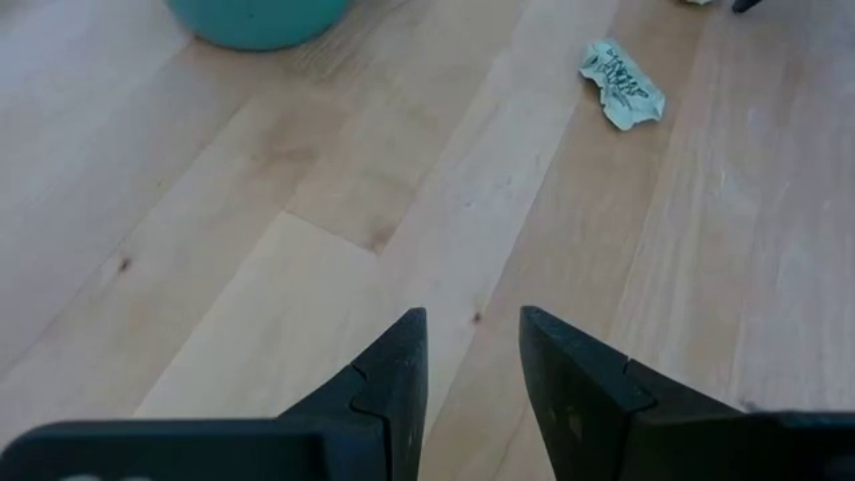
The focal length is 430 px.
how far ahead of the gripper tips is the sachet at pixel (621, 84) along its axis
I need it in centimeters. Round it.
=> 13 centimeters
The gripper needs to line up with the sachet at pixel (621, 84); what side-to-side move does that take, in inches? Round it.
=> Right: 3 inches
